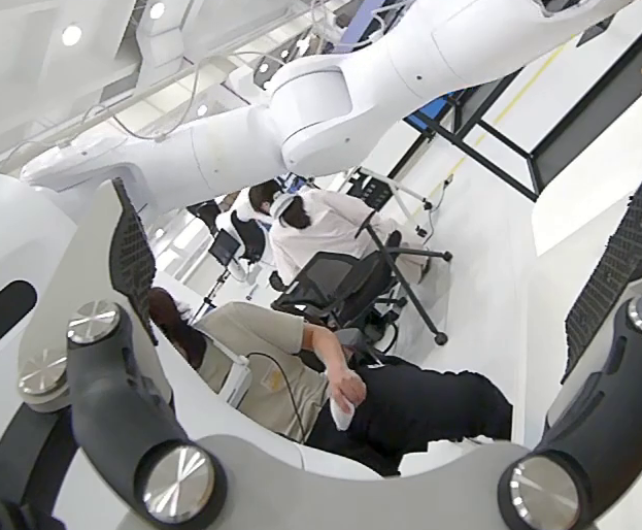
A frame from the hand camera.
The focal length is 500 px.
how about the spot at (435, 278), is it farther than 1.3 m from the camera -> yes
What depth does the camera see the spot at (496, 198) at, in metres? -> 2.81 m
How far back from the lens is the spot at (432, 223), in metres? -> 3.76 m
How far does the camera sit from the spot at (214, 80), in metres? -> 5.35 m
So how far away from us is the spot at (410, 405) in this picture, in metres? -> 1.14 m
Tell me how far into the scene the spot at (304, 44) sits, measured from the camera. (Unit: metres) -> 5.26 m
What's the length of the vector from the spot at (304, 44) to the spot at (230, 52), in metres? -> 0.82 m
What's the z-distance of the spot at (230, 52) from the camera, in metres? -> 5.34 m
